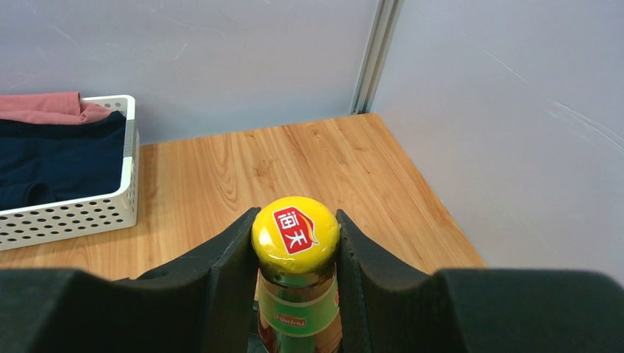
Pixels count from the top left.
Which is at less depth: the point at (18, 218) or the point at (414, 204)?
Answer: the point at (18, 218)
If I'm looking through this camera, how far away is the point at (237, 241) (inches)?
Answer: 4.0 inches
Report the depth value at the point at (319, 219). Answer in inches.
Answer: 4.6 inches
Looking at this photo, would you say the point at (589, 127) is nearer to the camera than the point at (20, 184)?
Answer: yes
What is the depth value of the point at (240, 112) (inches)?
Answer: 24.8 inches
How far is the point at (20, 184) from the point at (589, 127) (inches)?
Answer: 24.4 inches
